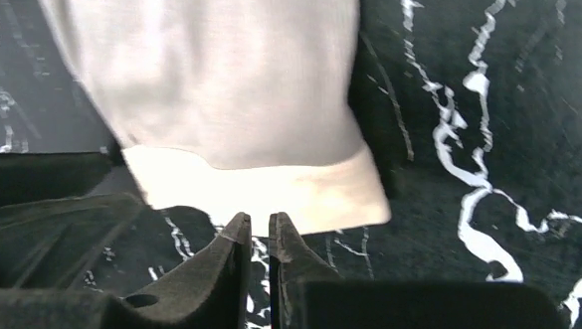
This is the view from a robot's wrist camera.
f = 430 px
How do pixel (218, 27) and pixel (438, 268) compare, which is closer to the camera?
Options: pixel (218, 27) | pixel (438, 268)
pixel (218, 27)
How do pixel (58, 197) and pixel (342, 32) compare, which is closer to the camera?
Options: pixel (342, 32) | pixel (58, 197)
pixel (342, 32)
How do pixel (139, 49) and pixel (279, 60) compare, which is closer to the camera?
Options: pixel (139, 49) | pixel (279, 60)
pixel (279, 60)
